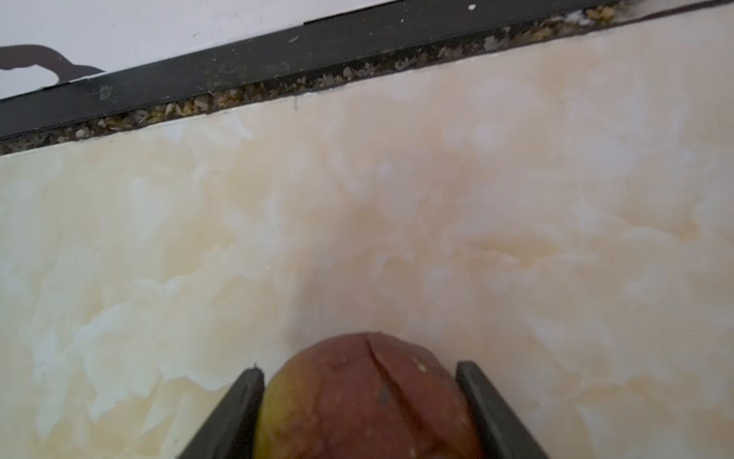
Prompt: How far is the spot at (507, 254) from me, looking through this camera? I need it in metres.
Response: 0.107 metres.

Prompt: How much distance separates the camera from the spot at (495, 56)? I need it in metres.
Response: 0.115 metres.

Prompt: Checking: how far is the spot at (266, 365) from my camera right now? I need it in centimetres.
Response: 11.7 centimetres.

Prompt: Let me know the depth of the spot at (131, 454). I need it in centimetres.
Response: 12.3 centimetres.

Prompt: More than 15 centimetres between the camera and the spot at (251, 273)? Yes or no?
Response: No.

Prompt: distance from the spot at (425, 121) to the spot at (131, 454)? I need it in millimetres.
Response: 137 millimetres.

